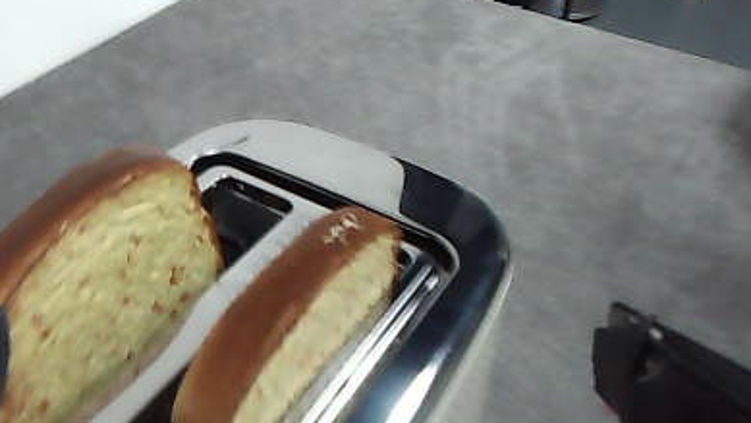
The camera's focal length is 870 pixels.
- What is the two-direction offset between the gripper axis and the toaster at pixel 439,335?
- The gripper should go 45 mm right and 89 mm down.
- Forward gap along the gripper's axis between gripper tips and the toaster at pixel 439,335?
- It's 143 mm.
